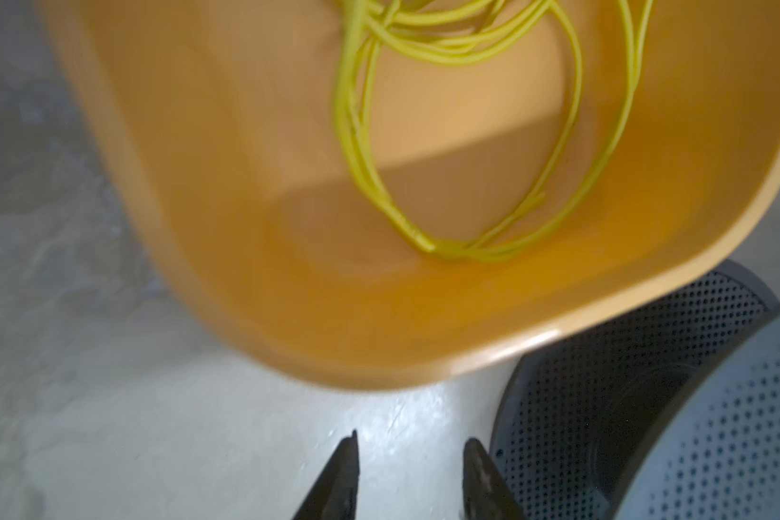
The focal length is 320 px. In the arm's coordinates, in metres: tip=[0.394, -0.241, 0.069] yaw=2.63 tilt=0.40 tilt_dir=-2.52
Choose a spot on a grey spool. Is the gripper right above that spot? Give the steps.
Grey spool: pixel (751, 482)
Spot straight below the gripper: (388, 384)
Gap right in the image: about 0.105 m
Gap up in the image: about -0.010 m
Image right, in the arm's axes = (cos(yaw), sin(yaw)) = (cos(2.63), sin(2.63)) = (-0.872, 0.490)
Image up, in the arm's axes = (-sin(yaw), cos(yaw)) = (-0.490, -0.872)
Move = gap right * image right + gap up * image up = 0.105 * (-0.872, 0.490) + (-0.010) * (-0.490, -0.872) = (-0.087, 0.060) m
Target = tip + move = (0.394, -0.241) + (-0.087, 0.060) = (0.307, -0.181) m
Length of the move = sqrt((-0.087)^2 + 0.060^2) = 0.106 m
Lined up (within 0.02 m)? 0.106 >= 0.02, so no
